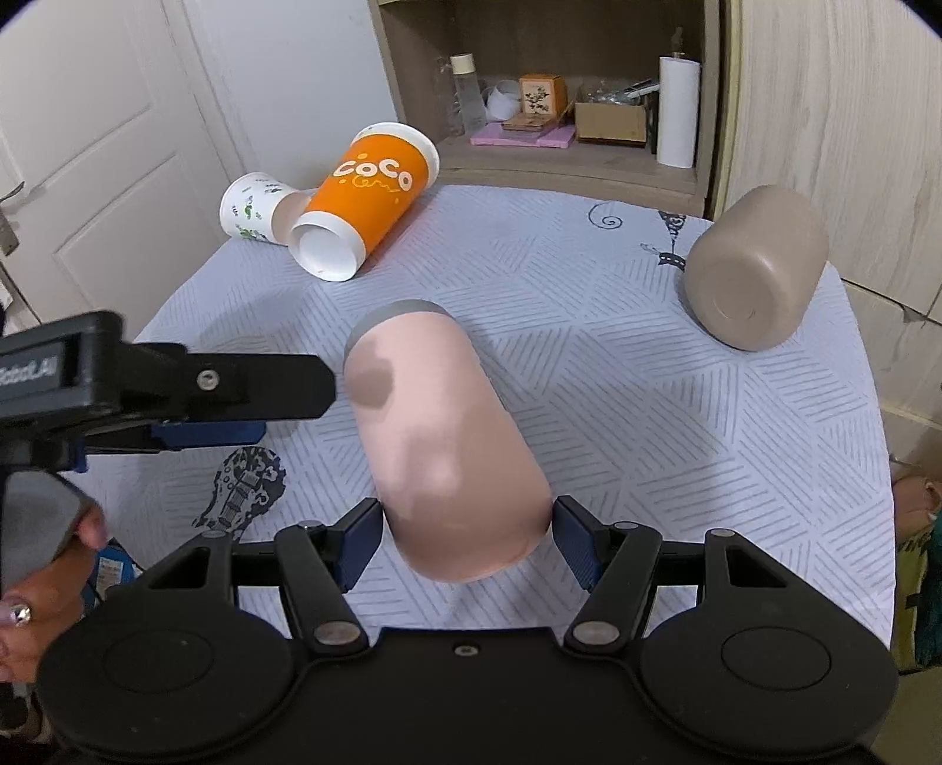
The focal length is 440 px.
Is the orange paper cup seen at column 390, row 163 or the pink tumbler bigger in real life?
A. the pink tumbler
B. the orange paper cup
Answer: B
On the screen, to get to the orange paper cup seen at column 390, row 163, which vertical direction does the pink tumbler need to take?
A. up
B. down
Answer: A
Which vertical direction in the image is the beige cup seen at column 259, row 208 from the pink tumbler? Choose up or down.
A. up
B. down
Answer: A
